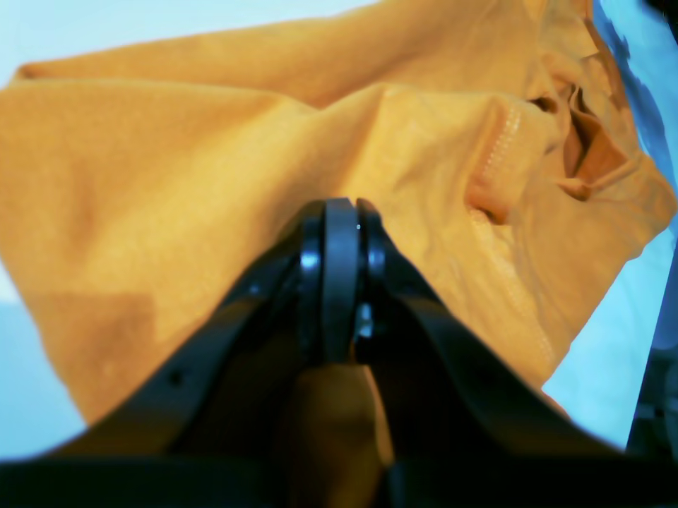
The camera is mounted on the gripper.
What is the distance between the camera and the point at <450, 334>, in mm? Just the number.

71

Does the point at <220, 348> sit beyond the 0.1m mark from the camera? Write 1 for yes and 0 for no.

0

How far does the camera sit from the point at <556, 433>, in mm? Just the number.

53

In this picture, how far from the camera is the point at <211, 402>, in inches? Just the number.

2.3

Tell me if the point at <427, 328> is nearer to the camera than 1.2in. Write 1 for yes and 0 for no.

0

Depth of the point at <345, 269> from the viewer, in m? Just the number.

0.093

